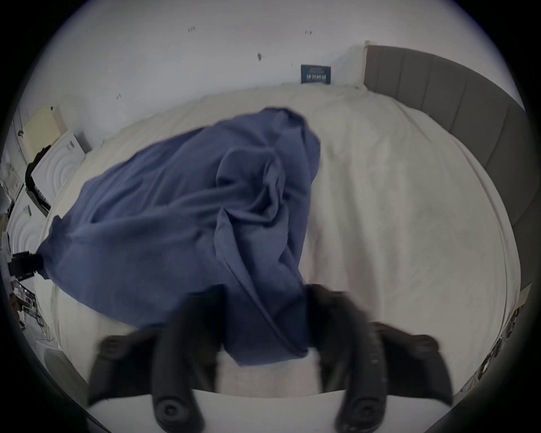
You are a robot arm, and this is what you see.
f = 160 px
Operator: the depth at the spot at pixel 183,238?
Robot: ~5.5 in
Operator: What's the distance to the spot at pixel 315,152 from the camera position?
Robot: ~7.5 in
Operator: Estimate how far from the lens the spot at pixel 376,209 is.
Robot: ~5.7 in
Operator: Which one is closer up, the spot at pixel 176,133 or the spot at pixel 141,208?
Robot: The spot at pixel 141,208
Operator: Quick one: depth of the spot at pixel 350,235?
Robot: ~5.2 in
